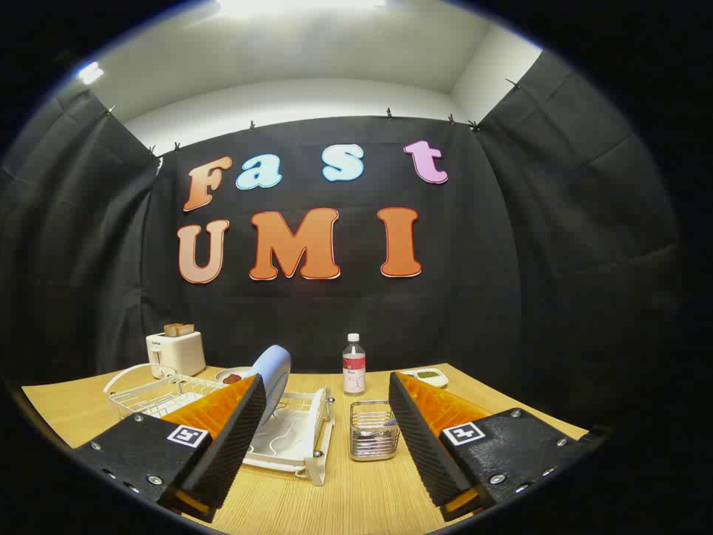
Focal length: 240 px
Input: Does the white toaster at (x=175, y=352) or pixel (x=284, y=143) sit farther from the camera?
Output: I'd go with pixel (x=284, y=143).
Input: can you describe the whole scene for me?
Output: a fisheye view looks past two black and orange gripper fingers at a light wooden table holding a toaster, a dish rack, a bottle and a wire basket. behind it hangs a black cloth with big colourful letters spelling 'fast umi'. the walls and ceiling above the cloth are white.
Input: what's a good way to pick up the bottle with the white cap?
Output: grip it gently around the middle, keeping it upright
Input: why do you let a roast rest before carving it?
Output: so the juices stay in the meat
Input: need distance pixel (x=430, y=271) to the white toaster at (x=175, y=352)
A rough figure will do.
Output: Close to 92 cm.
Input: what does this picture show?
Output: a two-fingered gripper reaching over a wooden table with kitchen items on it, in front of a black backdrop with colourful letters.
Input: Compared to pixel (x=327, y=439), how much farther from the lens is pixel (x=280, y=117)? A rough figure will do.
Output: Close to 83 cm.
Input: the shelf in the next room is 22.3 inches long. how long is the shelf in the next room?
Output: 22.3 inches
